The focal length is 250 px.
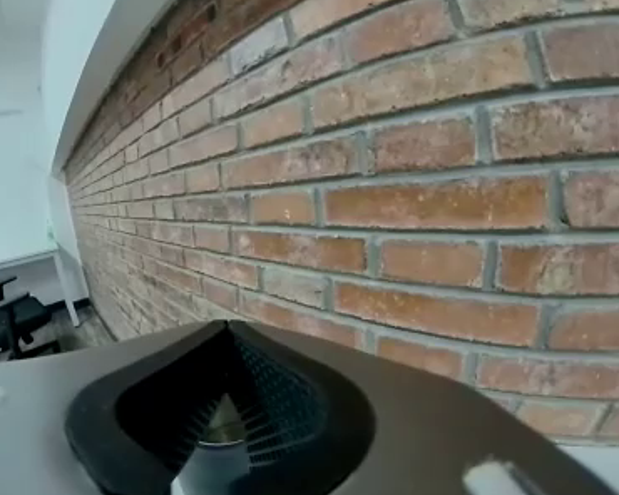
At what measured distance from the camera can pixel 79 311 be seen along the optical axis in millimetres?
1742

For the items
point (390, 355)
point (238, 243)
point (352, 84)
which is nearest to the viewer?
point (352, 84)

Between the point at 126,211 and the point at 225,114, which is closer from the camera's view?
the point at 225,114

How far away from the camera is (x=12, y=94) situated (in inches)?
38.21

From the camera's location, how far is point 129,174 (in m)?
0.607

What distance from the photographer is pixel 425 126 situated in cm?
22.4

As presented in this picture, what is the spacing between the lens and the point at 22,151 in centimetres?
119.2

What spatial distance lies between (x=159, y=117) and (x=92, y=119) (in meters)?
0.669

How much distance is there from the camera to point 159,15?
11.98 inches

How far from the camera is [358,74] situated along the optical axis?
23.4cm

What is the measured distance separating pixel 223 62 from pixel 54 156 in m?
1.530

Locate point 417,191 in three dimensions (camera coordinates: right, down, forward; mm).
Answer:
(108, -52, 248)

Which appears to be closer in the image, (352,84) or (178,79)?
(352,84)

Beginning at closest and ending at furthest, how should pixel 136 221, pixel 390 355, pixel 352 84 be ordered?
pixel 352 84
pixel 390 355
pixel 136 221

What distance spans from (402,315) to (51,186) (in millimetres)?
2708

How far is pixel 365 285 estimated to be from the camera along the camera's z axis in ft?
1.017

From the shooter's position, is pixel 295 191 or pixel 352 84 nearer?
pixel 352 84

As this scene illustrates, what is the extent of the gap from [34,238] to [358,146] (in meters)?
2.695

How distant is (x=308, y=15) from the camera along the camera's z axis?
0.754 feet

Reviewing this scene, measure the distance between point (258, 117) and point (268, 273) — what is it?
0.768ft

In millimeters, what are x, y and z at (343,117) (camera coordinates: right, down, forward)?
(43, -139, 259)

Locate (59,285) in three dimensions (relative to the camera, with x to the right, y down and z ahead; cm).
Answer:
(-219.0, 45.2, 157.3)

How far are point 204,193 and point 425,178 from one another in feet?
1.180
